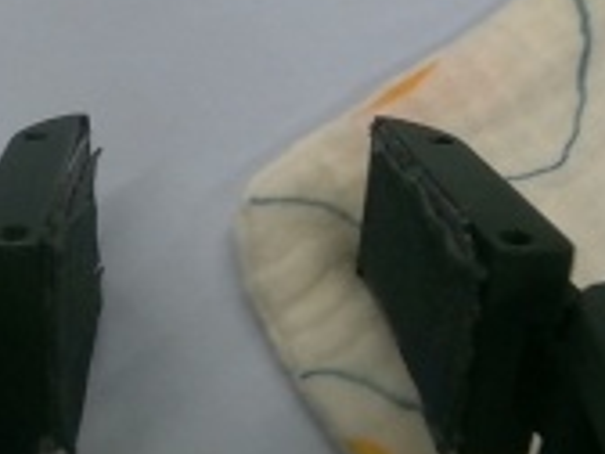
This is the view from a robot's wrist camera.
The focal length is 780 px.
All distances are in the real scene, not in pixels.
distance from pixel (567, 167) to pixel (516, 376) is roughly 1.8 in
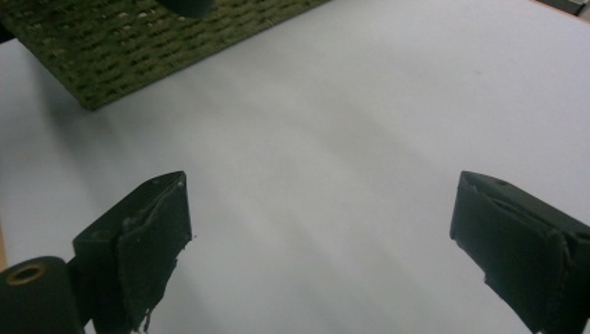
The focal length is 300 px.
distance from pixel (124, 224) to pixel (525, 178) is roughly 9.3 in
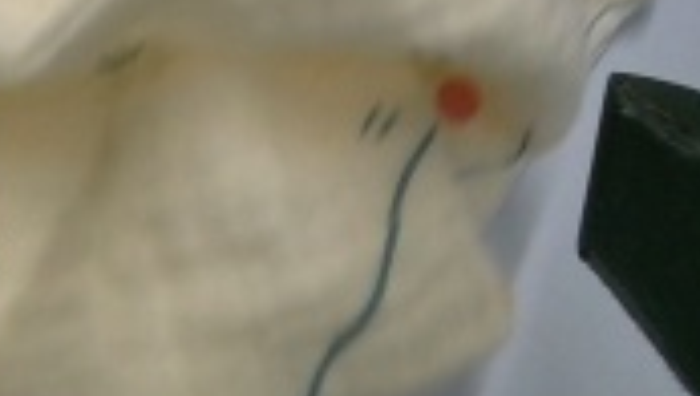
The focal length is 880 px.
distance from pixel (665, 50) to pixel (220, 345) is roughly 4.9 in
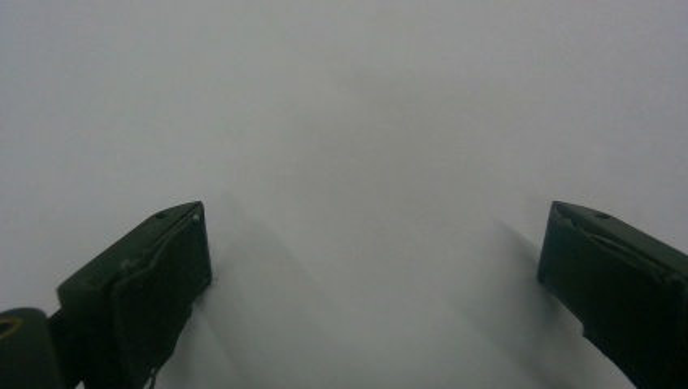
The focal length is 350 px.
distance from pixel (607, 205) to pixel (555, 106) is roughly 1.6 in
